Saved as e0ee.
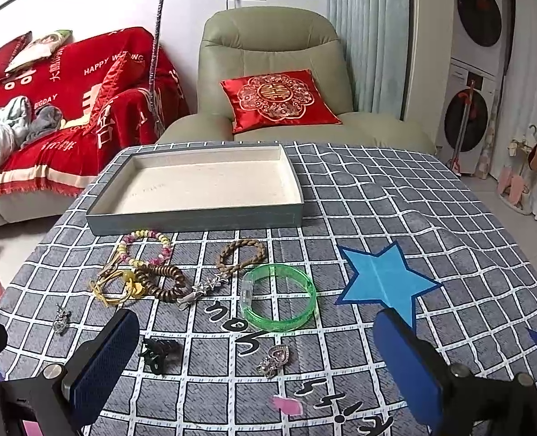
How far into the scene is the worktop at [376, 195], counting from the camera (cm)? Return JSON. {"estimate_cm": 42.6}
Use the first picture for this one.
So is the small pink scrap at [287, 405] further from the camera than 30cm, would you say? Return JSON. {"estimate": false}
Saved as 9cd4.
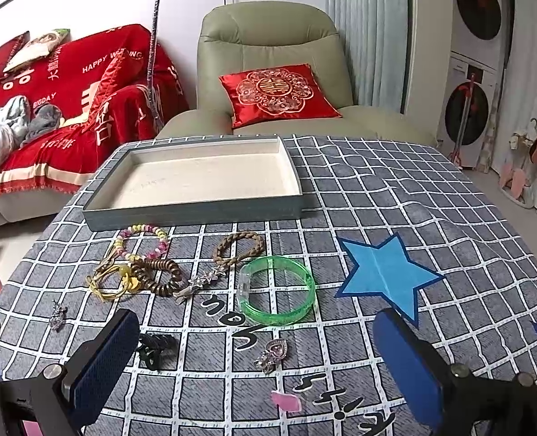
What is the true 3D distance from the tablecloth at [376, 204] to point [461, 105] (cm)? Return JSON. {"estimate_cm": 163.7}
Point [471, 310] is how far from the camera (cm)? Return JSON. {"estimate_cm": 22.8}
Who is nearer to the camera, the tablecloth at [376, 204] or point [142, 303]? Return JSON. {"estimate": "point [142, 303]"}
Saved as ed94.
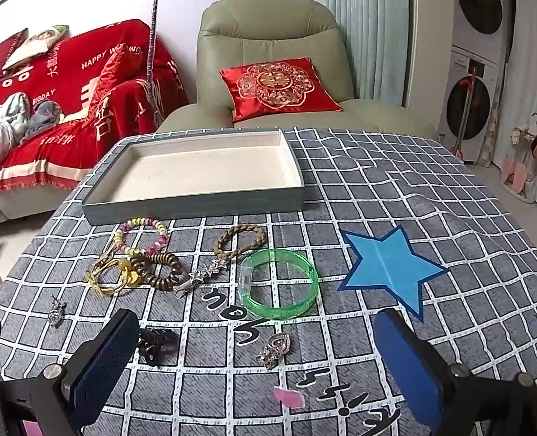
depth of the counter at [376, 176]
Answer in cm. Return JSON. {"estimate_cm": 41.6}
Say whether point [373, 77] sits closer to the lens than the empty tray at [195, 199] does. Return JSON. {"estimate": false}
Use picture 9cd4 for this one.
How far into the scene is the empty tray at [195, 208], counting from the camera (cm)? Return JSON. {"estimate_cm": 32.5}
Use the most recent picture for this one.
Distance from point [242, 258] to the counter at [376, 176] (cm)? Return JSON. {"estimate_cm": 26.2}
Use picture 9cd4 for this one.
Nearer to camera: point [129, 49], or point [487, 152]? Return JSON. {"estimate": "point [129, 49]"}
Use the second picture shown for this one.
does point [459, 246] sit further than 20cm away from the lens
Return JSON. {"estimate": true}
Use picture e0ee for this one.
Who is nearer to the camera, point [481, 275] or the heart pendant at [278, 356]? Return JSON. {"estimate": "heart pendant at [278, 356]"}
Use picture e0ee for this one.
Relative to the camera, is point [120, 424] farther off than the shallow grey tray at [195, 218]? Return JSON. {"estimate": false}
